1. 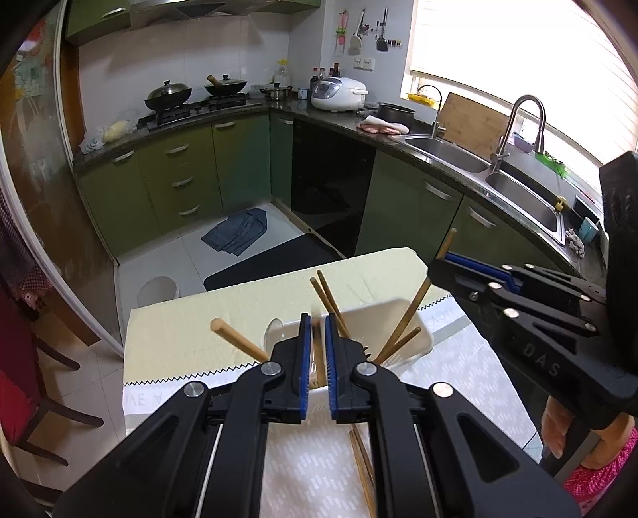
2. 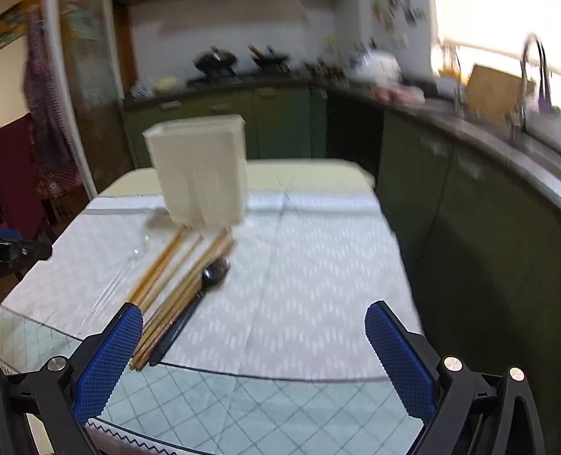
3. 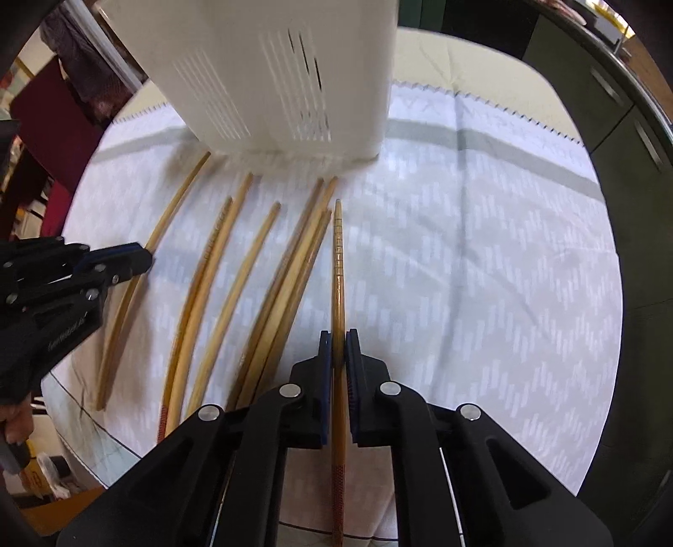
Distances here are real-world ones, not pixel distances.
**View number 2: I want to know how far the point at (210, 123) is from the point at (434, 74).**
1.497m

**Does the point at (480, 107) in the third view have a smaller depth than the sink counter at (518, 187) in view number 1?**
yes

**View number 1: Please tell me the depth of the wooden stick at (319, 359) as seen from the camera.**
0.125m

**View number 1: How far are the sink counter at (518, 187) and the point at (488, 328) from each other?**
1.129m

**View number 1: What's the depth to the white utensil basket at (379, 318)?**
0.224m

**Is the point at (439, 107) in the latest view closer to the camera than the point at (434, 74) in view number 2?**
yes

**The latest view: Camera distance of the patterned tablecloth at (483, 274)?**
0.134m

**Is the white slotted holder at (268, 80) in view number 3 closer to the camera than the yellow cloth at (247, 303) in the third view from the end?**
yes

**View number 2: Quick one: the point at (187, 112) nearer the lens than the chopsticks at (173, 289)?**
no

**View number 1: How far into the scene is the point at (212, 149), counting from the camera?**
1.306m

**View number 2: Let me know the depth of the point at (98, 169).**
1.150m

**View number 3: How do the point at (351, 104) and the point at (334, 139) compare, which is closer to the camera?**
the point at (351, 104)

